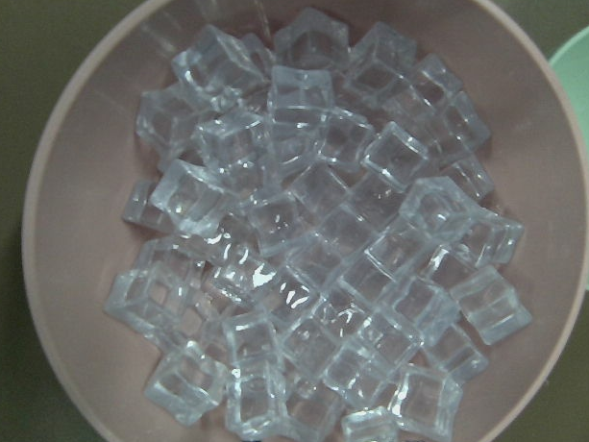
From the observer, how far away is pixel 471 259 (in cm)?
19.5

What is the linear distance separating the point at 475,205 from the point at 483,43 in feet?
0.221

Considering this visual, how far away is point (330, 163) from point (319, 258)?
0.042 m

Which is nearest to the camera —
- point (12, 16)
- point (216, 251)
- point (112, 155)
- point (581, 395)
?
point (112, 155)

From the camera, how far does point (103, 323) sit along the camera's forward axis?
168 millimetres

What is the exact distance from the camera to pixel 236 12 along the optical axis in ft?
0.514

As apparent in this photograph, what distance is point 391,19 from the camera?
16.8 centimetres

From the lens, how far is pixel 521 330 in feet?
0.612

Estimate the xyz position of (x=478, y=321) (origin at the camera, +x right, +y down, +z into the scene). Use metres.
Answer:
(0.080, 0.044, 0.192)

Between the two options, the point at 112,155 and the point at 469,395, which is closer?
the point at 112,155

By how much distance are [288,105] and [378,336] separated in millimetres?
108

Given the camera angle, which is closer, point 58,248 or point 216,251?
point 58,248

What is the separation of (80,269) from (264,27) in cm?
11.3

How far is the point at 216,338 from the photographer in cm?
19.0

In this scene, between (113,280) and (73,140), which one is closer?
(73,140)

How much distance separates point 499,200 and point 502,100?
48 millimetres

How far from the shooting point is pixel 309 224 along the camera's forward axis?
0.195 m

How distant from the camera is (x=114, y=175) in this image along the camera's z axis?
16.9 centimetres

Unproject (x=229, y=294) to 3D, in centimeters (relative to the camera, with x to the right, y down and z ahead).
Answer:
(-2.8, 3.2, 19.4)

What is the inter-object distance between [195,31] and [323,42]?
0.050 meters

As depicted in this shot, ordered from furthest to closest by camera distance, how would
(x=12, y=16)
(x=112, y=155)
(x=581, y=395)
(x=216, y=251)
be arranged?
(x=581, y=395) → (x=12, y=16) → (x=216, y=251) → (x=112, y=155)

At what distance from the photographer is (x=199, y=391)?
0.590 feet

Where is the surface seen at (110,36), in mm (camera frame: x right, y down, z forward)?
(-54, -54, 130)
